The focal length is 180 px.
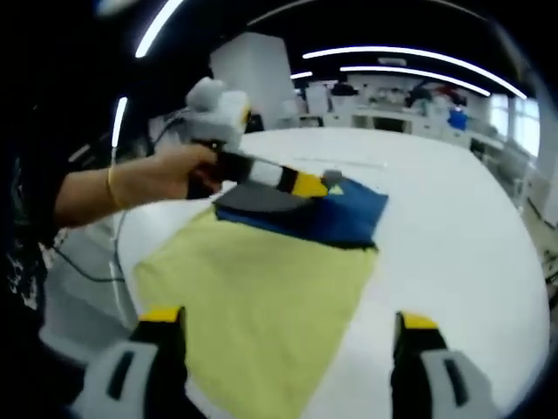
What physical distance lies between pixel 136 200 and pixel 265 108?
9.711 ft

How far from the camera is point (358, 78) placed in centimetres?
415.7

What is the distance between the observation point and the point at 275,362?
132mm

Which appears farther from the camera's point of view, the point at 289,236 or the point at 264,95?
the point at 264,95

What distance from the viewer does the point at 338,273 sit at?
20.1 centimetres

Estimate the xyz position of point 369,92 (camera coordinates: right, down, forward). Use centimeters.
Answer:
(266.3, -429.2, 426.1)

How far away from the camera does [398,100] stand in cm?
383.8

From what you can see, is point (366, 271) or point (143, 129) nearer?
point (366, 271)

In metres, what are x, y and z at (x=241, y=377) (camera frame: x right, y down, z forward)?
(-0.041, 0.139, 0.121)

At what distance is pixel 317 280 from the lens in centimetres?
20.0

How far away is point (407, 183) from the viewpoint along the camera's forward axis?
0.34 meters

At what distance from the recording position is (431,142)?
0.62 metres

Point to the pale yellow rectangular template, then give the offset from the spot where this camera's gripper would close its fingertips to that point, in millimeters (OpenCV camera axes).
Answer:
(253,305), offset (-48, 34, 59)

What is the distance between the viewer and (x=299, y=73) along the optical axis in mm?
4045

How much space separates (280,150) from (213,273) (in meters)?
0.61

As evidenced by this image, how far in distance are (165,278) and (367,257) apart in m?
0.30

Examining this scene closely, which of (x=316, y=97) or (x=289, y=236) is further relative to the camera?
(x=316, y=97)

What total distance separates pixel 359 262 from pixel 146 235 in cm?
47.1
